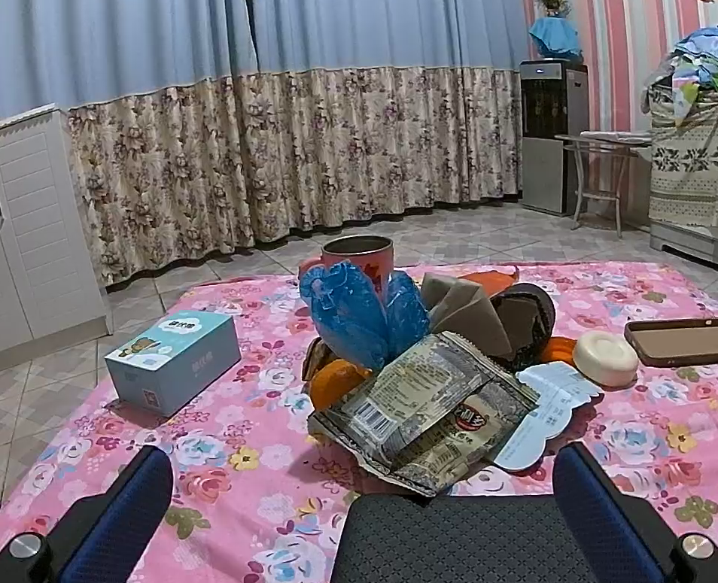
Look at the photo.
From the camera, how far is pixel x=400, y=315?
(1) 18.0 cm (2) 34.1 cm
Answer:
2
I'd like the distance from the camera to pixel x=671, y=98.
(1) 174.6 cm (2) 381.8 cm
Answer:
1
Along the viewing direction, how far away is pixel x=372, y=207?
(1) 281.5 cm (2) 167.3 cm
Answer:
1
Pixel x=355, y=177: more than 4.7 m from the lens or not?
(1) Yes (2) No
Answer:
2
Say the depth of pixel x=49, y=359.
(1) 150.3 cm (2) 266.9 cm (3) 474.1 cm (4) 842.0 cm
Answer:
1
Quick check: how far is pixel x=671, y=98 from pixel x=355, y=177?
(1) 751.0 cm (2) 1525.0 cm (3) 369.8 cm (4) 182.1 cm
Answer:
4
